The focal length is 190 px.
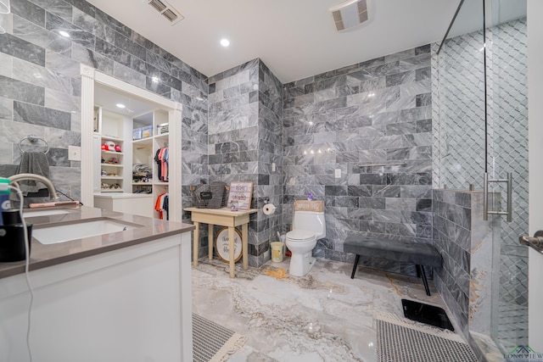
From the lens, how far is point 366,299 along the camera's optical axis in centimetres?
186

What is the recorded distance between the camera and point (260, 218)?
2547 mm

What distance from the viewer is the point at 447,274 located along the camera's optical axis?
176cm

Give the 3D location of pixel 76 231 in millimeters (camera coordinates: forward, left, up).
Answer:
(1066, 1065, -274)

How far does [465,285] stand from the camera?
1.45 meters

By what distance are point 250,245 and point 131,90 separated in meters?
2.26

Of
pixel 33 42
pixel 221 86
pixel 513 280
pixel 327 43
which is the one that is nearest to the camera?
pixel 513 280

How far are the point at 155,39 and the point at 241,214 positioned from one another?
2268mm

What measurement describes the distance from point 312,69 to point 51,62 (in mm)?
2742

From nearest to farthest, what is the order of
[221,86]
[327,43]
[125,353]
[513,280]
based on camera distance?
[125,353] → [513,280] → [327,43] → [221,86]

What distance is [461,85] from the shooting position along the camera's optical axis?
1865 millimetres

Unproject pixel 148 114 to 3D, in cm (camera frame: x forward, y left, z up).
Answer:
(385, 242, 131)

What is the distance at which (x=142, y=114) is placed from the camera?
3.85 meters

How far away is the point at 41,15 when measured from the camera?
1561 millimetres

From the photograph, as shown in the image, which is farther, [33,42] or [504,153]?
[33,42]

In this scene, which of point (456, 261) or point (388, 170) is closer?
point (456, 261)

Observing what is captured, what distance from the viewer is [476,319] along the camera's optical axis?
1342mm

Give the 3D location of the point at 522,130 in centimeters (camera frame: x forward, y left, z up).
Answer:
(113, -145, 29)

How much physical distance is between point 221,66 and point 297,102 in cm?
121

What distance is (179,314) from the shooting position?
880 millimetres

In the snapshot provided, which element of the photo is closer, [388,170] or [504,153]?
[504,153]

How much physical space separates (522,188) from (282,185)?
2379mm

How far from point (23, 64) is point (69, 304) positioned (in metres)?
2.02
